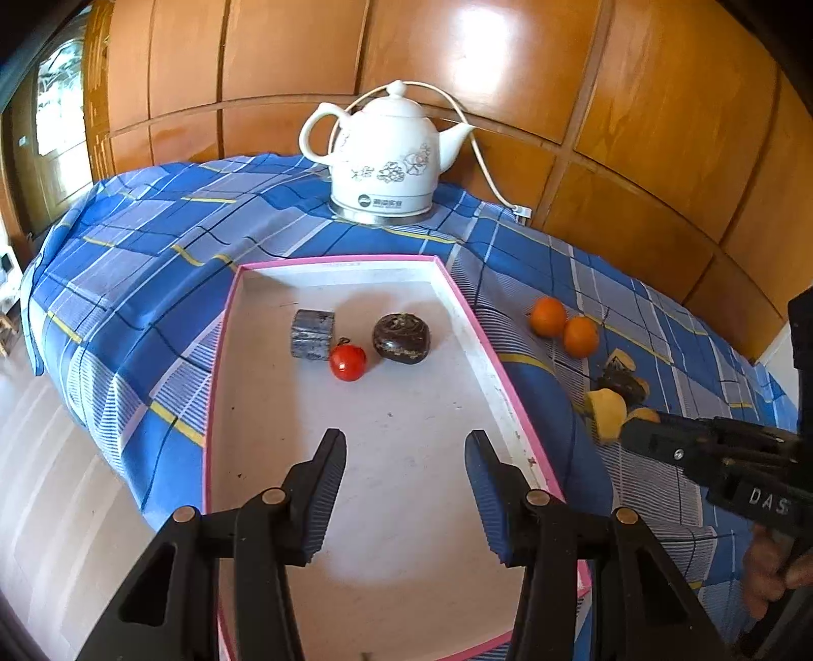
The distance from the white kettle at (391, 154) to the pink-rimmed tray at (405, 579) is 41cm.
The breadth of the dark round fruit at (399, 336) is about 4cm.
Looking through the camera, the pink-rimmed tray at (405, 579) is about 14cm away.
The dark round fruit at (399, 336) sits 22cm from the camera.
